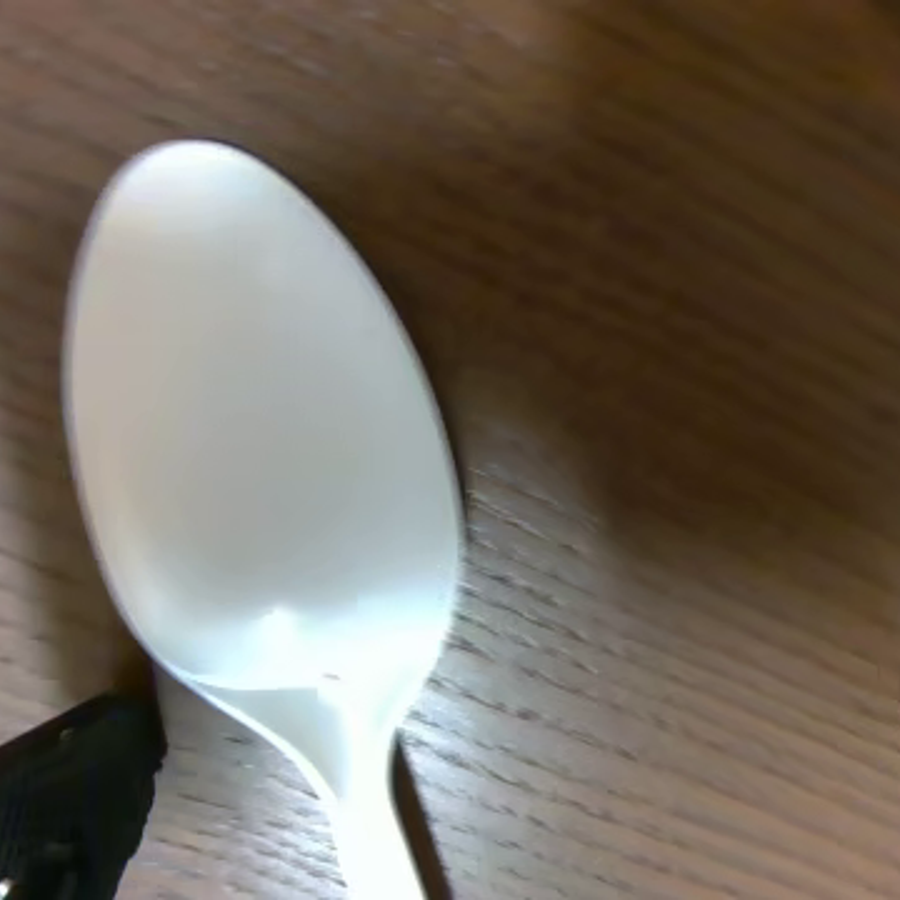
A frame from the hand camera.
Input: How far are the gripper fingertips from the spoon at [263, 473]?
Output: 0.043 m.
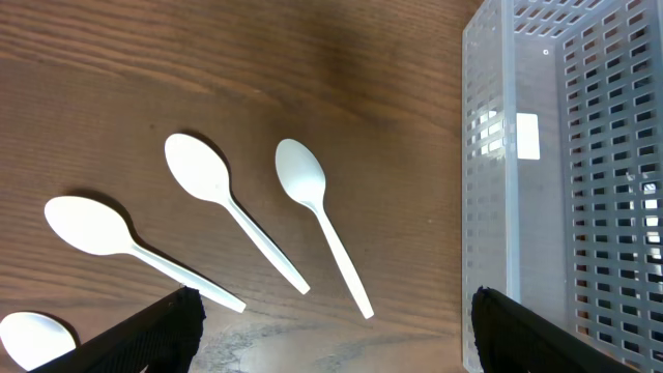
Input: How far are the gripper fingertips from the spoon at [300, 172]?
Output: 0.203 m.
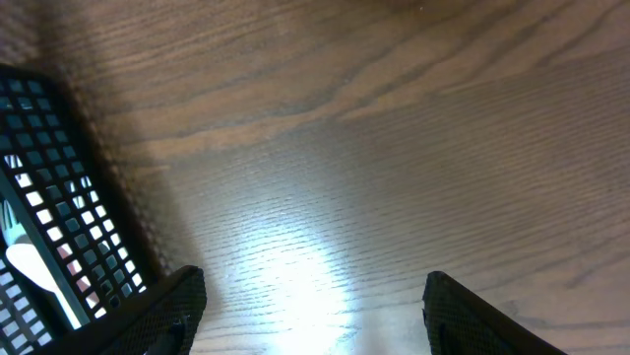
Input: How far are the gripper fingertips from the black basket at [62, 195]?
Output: 0.209 m.
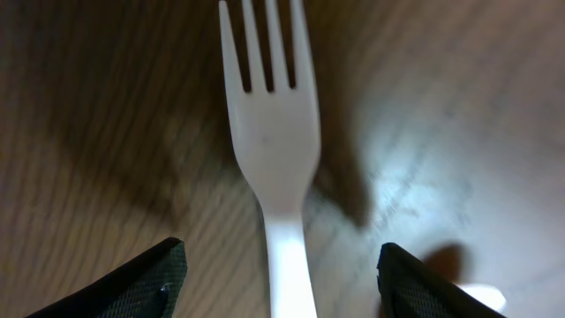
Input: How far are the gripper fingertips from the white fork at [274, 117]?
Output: 0.048 m.
